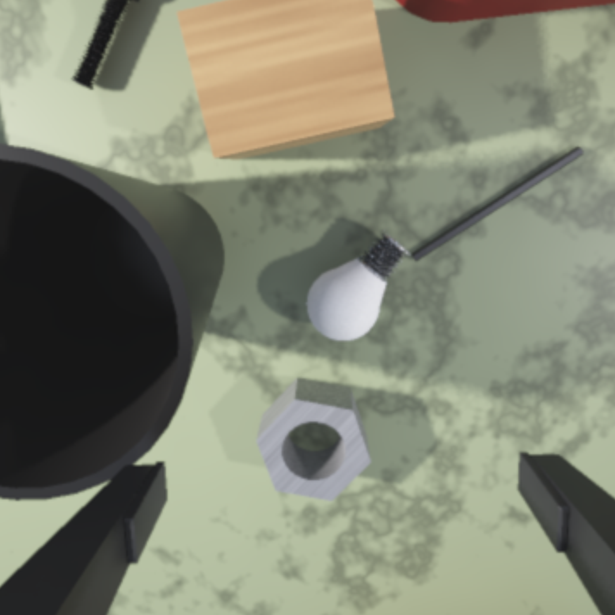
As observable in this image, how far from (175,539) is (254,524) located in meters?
0.036

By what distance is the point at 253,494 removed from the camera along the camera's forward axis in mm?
228

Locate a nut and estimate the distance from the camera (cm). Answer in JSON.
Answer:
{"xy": [306, 463], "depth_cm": 21.1}

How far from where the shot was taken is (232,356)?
0.211m

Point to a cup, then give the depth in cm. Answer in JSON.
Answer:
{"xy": [21, 317], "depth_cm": 16.0}

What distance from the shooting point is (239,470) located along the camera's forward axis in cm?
22.5

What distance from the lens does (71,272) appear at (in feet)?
0.612

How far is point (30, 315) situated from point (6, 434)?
4.5 centimetres

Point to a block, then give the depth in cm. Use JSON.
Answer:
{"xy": [287, 66], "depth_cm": 14.1}

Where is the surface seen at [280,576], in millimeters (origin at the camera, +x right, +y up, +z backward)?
(-12, -118, -238)

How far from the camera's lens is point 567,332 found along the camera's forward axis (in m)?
0.203

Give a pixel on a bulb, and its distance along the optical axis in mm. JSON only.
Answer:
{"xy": [353, 291], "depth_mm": 177}

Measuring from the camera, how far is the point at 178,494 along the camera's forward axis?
0.229 meters

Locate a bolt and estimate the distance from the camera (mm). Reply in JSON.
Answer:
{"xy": [111, 16], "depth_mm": 168}

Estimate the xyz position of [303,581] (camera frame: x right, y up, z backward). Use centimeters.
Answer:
(-0.2, -12.1, -23.9)

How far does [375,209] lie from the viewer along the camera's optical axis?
192 mm

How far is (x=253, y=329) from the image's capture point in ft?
0.679
